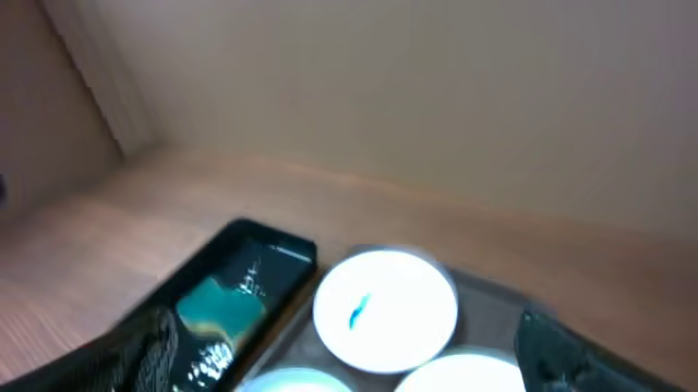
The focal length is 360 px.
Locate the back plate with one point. x=384, y=308
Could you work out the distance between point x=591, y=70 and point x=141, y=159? around 970 millimeters
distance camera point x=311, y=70 around 641 millimeters
